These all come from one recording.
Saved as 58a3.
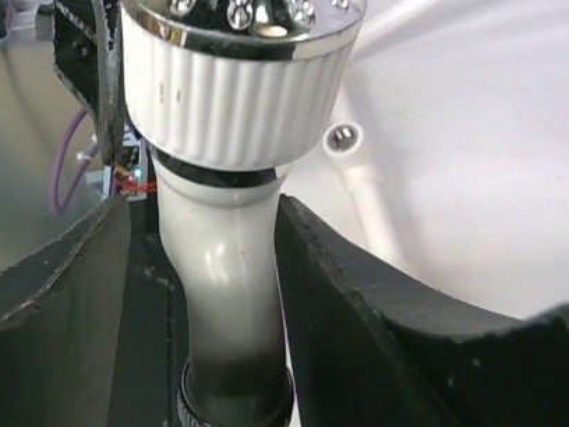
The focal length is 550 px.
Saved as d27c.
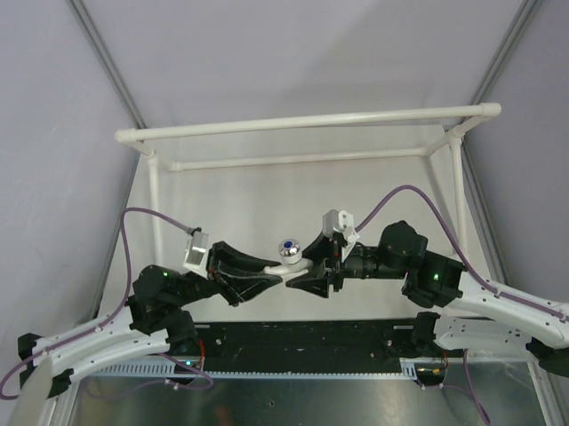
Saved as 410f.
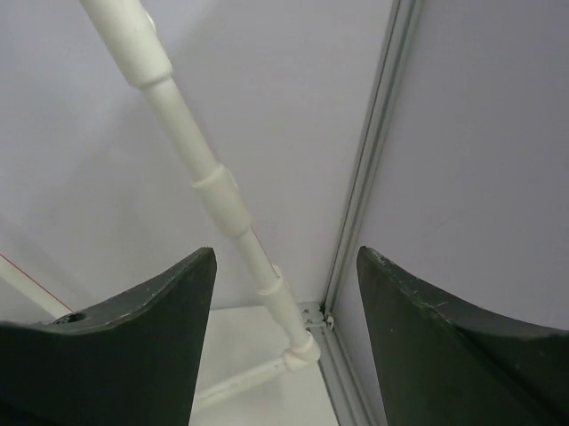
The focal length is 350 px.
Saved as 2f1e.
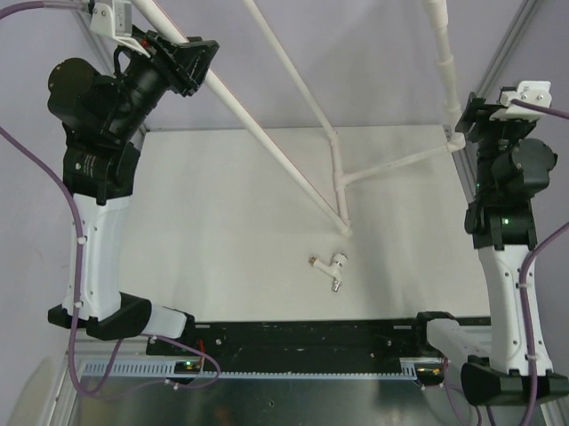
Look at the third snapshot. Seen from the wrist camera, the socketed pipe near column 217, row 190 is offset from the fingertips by 5.5 centimeters left.
